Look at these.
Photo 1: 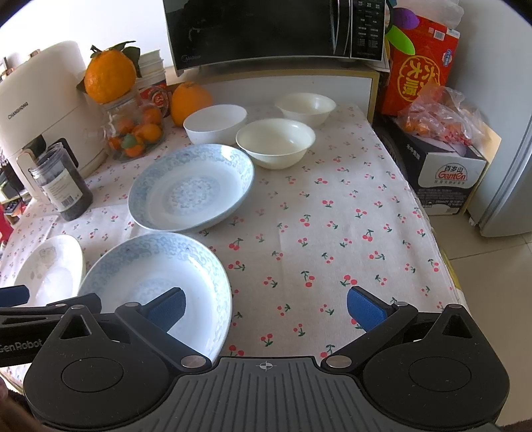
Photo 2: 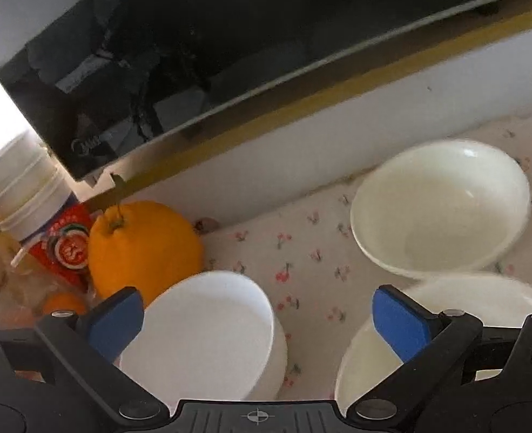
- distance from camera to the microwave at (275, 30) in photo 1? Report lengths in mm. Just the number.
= 372
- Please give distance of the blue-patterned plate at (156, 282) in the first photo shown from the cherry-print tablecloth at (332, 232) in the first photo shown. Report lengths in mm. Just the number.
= 202
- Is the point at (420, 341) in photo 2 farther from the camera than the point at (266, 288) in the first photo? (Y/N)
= N.
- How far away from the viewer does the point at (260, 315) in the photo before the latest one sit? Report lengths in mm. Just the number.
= 219
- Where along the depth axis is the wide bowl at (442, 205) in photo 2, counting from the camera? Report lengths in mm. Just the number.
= 270
